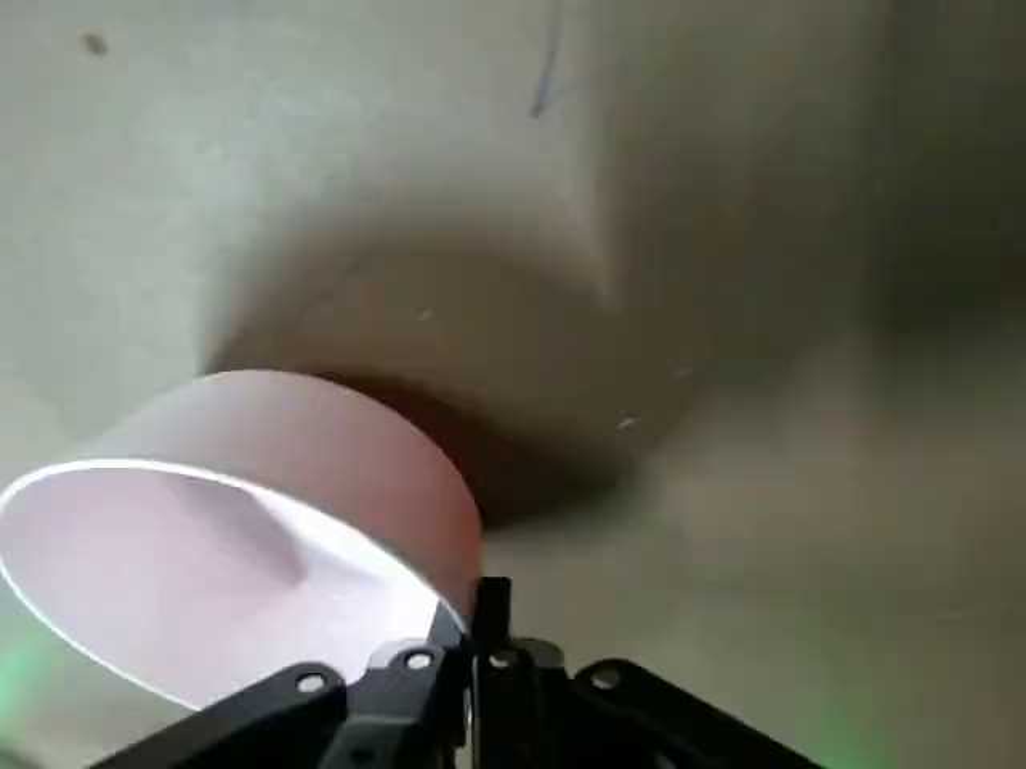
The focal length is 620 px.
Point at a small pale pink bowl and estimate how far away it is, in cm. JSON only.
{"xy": [262, 524], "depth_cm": 19.4}
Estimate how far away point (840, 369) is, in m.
0.133
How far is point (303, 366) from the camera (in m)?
0.162
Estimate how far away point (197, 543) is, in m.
0.184
